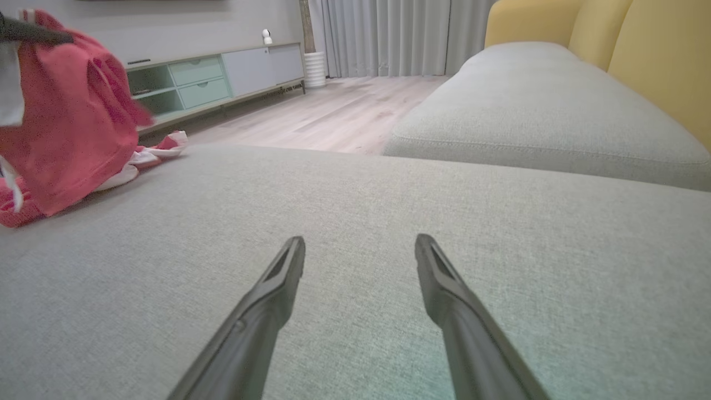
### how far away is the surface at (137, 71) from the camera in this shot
169.5 cm

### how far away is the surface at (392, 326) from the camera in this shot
14.4 cm

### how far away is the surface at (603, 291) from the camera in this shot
14.8 cm

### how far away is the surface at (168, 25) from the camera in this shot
200.8 cm

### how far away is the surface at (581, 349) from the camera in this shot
12.4 cm

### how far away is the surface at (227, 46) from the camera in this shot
247.5 cm

